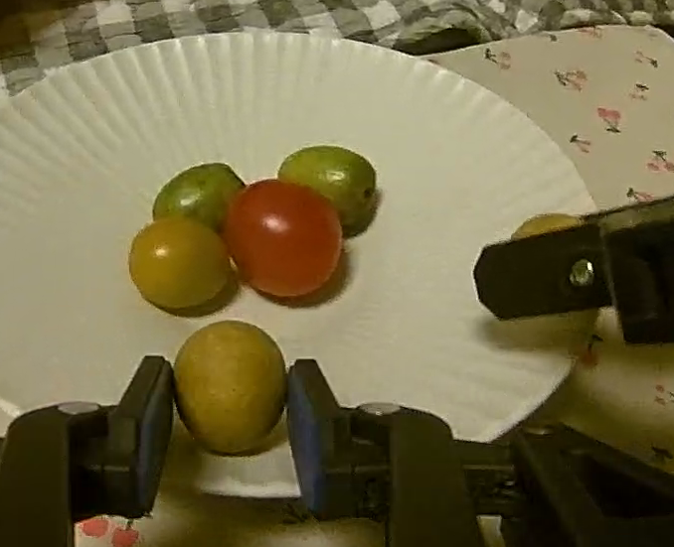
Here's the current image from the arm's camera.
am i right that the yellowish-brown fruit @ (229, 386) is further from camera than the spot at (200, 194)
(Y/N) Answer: N
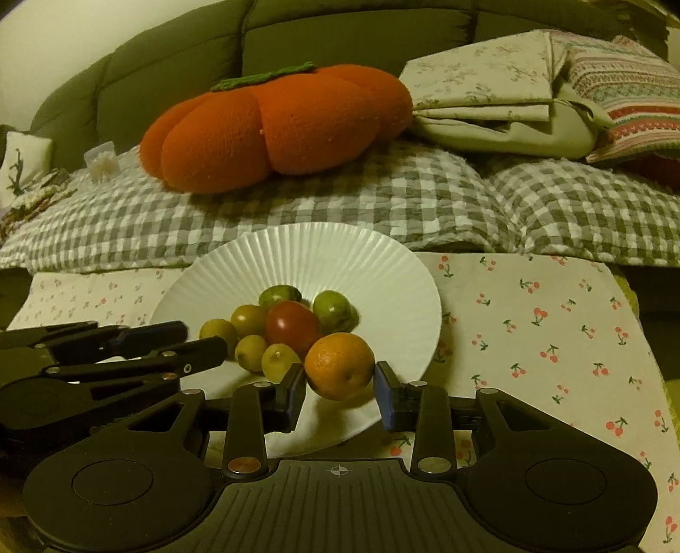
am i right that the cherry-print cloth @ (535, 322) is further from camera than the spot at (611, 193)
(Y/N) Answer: N
